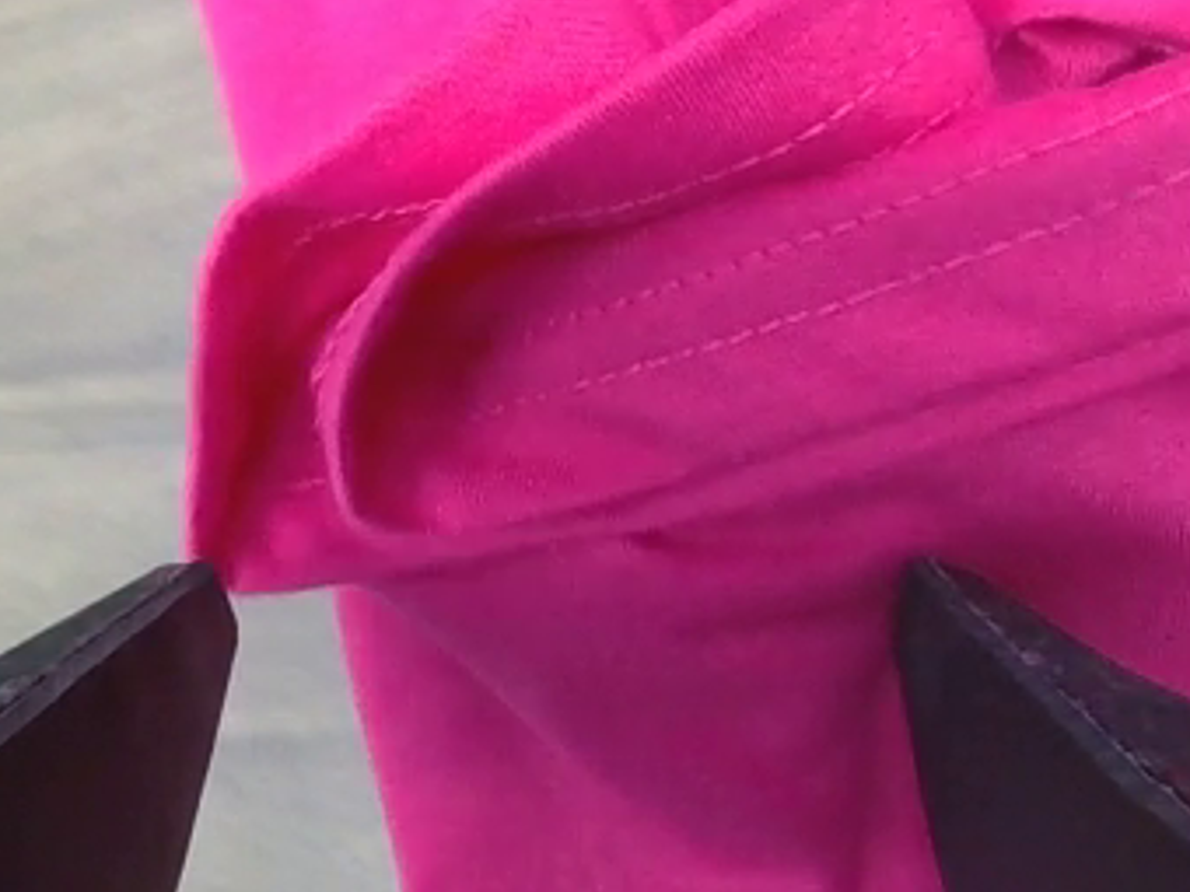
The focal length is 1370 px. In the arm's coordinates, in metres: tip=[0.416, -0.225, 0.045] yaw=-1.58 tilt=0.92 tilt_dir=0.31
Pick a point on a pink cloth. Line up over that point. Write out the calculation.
Pink cloth: at (1051, 89)
Where the gripper would land: (561, 591)
Gap right in the image ≈ 0.051 m
Gap up in the image ≈ 0.051 m
Image right, in the arm's axes = (cos(yaw), sin(yaw)) = (cos(-1.58), sin(-1.58)) = (-0.009, -1.000)
Image up, in the arm's axes = (-sin(yaw), cos(yaw)) = (1.000, -0.009)
Move = gap right · image right + gap up · image up = 0.051 · (-0.009, -1.000) + 0.051 · (1.000, -0.009) = (0.051, -0.051) m
Target = tip + move = (0.416, -0.225) + (0.051, -0.051) = (0.467, -0.276) m
Distance to move = √(0.051² + (-0.051)²) = 0.072 m
Already lined up (within 0.02 m)? 0.072 ≥ 0.02, so no
